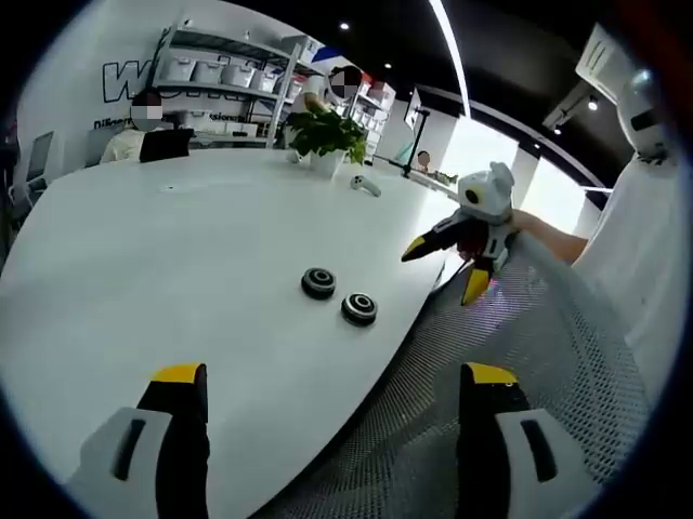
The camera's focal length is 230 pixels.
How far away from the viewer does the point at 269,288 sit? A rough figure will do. 268 mm
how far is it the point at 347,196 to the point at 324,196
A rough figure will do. 102 mm
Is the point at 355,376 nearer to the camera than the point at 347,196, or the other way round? the point at 355,376
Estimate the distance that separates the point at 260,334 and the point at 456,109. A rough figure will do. 6261 mm
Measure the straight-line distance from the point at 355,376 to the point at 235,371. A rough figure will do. 111 mm
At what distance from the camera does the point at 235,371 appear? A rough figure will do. 166 mm
